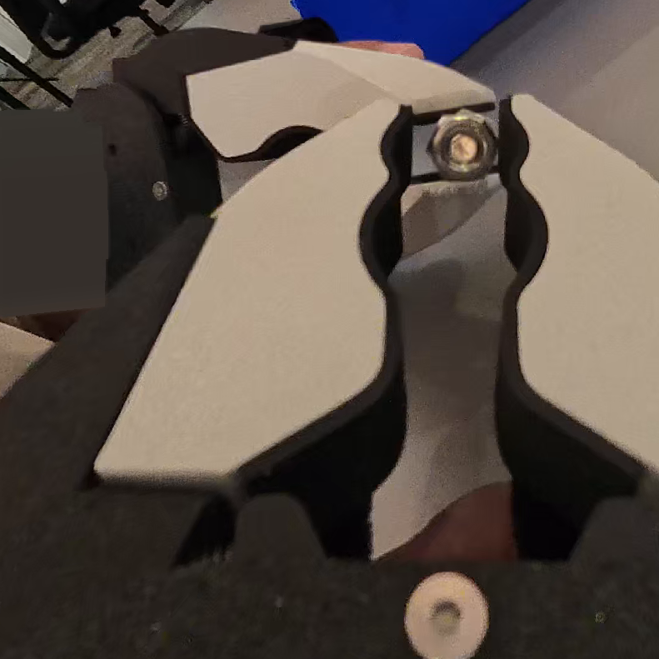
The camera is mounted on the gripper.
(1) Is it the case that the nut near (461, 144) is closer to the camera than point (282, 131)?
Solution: Yes.
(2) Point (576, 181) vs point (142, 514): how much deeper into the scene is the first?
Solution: It's 0.9 inches deeper.
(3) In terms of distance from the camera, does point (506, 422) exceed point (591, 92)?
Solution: No.
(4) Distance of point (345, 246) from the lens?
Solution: Estimated at 3.6 inches.
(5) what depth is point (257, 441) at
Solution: Approximately 2.9 inches.
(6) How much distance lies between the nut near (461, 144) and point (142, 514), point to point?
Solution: roughly 3.7 inches
